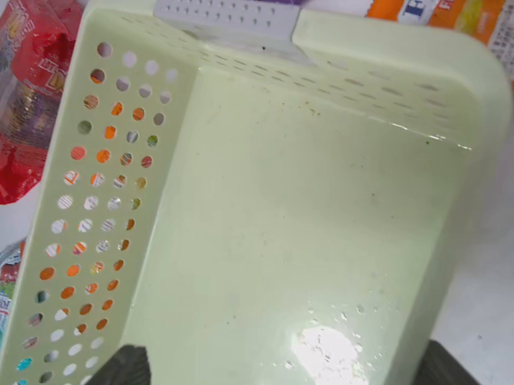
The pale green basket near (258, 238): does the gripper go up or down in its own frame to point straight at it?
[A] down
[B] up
A
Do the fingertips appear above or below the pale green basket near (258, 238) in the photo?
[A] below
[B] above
A
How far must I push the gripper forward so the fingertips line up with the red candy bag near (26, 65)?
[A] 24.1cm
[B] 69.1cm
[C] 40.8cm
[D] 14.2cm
A
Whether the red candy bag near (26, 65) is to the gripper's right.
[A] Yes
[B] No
B
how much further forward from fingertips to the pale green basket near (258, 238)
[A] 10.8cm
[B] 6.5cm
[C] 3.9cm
A
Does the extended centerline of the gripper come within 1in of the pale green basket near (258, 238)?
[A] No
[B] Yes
A
